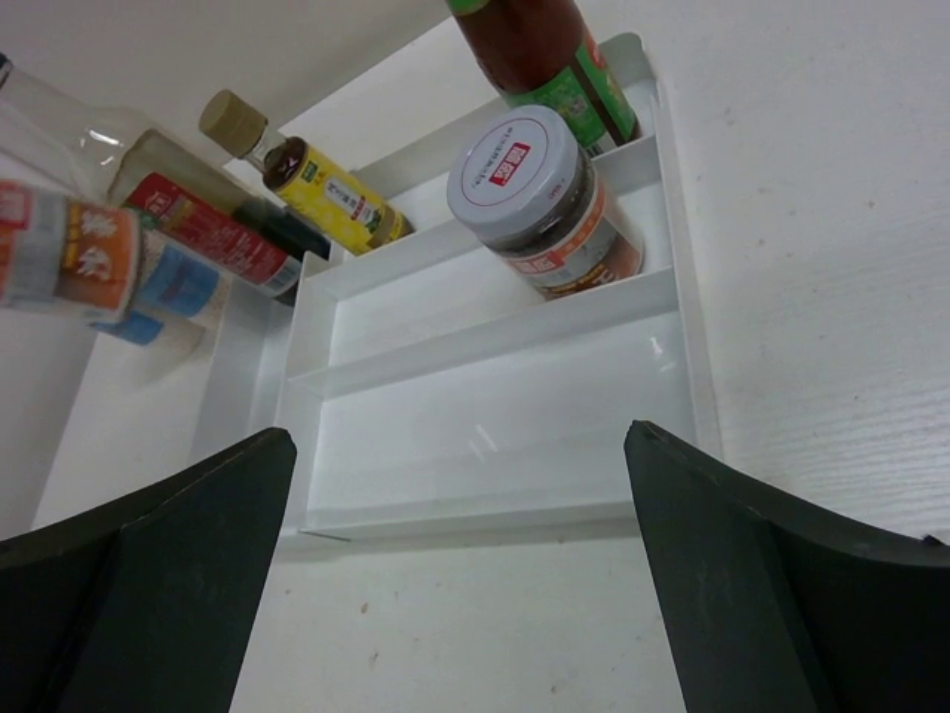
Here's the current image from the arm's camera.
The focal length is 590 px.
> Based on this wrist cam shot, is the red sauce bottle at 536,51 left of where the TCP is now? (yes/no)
no
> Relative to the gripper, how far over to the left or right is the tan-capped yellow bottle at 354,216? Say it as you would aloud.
seven centimetres left
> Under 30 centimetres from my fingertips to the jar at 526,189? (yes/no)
yes
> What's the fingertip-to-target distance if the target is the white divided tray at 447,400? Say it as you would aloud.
twenty centimetres
